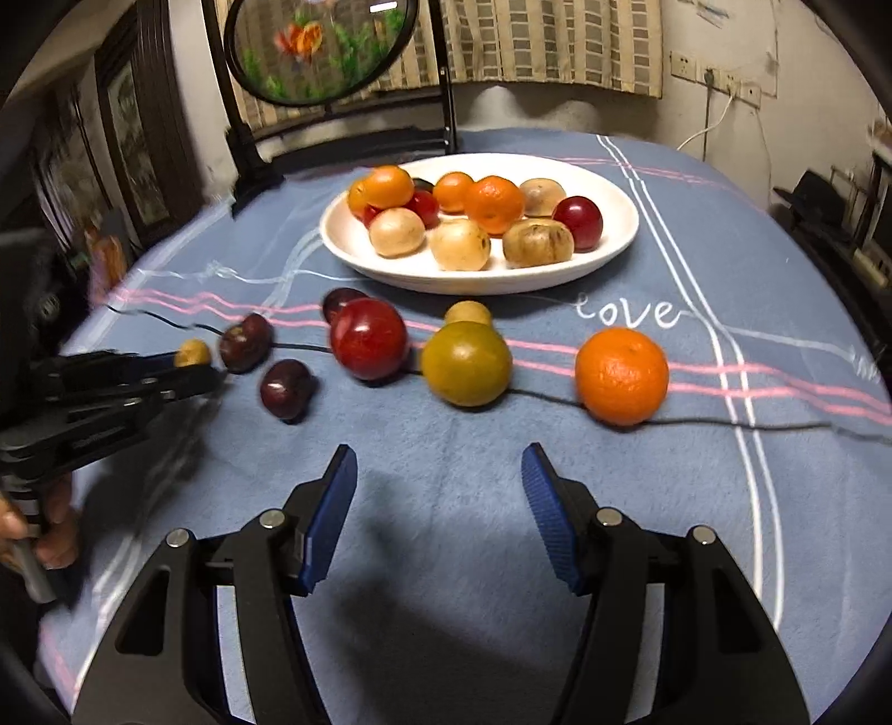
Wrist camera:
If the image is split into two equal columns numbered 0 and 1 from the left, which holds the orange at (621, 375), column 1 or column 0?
column 1
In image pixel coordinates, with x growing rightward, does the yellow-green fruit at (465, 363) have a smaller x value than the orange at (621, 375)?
yes
